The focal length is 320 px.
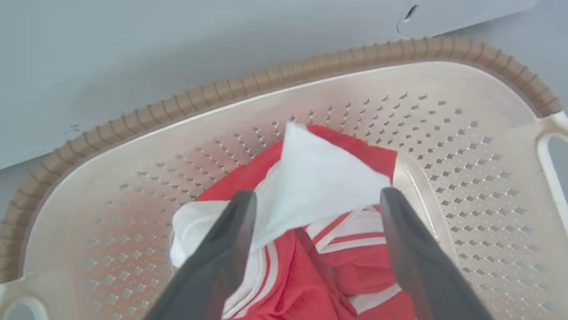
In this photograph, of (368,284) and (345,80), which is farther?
(368,284)

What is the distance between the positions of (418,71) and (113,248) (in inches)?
8.30

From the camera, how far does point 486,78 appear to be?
170mm

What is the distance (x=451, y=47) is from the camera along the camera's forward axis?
0.509 ft

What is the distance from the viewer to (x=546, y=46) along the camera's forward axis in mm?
328

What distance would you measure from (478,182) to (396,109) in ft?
0.349

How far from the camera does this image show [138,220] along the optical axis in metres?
0.218

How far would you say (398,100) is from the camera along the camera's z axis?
200mm

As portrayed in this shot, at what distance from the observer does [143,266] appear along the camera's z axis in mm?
226

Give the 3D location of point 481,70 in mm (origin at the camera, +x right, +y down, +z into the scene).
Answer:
(109, -50, 166)

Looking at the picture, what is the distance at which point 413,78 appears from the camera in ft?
0.580

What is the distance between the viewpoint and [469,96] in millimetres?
188

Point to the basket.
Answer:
[496, 150]

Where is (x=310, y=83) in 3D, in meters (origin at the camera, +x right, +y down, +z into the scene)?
(0.014, -0.040, 0.167)

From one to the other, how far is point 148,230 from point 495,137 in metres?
0.249

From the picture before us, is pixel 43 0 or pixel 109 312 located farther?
pixel 109 312

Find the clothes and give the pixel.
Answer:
(314,318)

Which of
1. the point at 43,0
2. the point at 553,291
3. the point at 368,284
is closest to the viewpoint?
the point at 43,0

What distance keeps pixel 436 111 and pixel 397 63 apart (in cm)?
6.9
